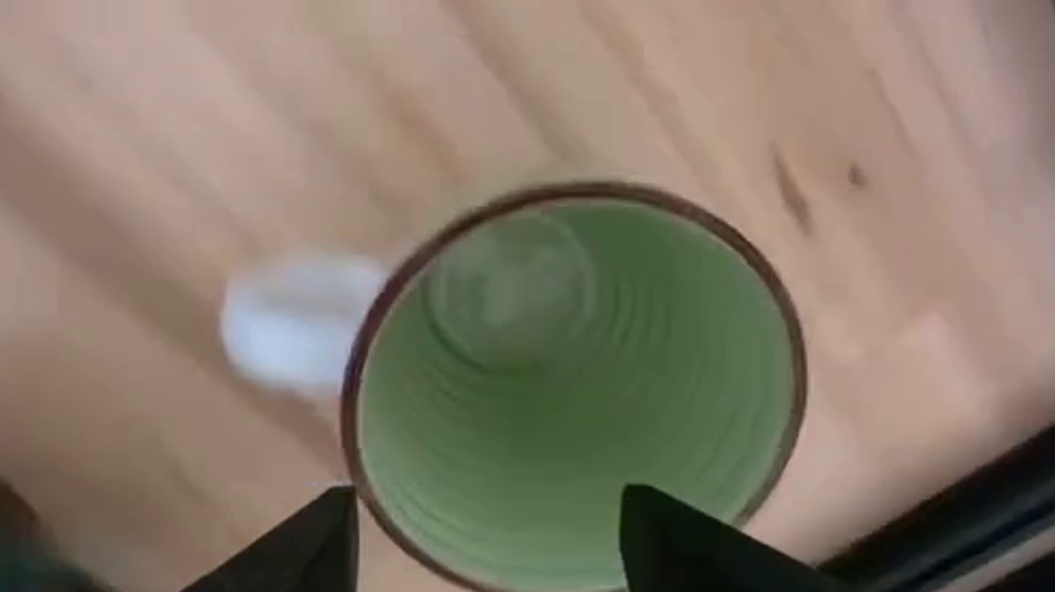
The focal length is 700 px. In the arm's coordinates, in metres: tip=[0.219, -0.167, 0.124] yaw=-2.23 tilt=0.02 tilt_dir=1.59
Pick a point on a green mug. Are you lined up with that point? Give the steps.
Green mug: pixel (545, 351)
Going straight down, the gripper lands at: (474, 319)
Gap right in the image ≈ 0.022 m
Gap up in the image ≈ -0.010 m
Image right, in the arm's axes = (cos(yaw), sin(yaw)) = (cos(-2.23), sin(-2.23)) = (-0.612, -0.790)
Image up, in the arm's axes = (-sin(yaw), cos(yaw)) = (0.790, -0.612)
Move = gap right * image right + gap up * image up = 0.022 * (-0.612, -0.790) + (-0.010) * (0.790, -0.612) = (-0.021, -0.011) m
Goal = tip + move = (0.219, -0.167) + (-0.021, -0.011) = (0.198, -0.178) m
Distance to move = sqrt((-0.021)^2 + (-0.011)^2) = 0.024 m
Lined up (within 0.02 m)? 0.024 >= 0.02, so no
